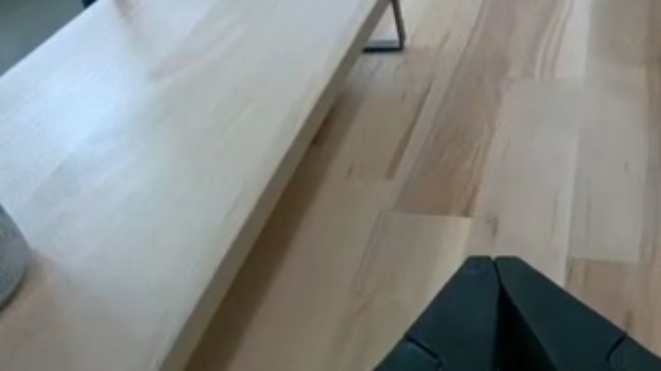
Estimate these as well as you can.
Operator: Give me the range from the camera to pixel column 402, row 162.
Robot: 13 inches.
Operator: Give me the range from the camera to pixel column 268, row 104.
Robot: 12 inches.
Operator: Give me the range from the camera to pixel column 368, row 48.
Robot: 17 inches.
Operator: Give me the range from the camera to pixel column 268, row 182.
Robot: 11 inches.
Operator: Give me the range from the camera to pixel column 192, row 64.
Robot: 14 inches.
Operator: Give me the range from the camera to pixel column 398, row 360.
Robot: 3 inches.
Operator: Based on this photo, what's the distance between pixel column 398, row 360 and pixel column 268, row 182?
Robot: 8 inches.
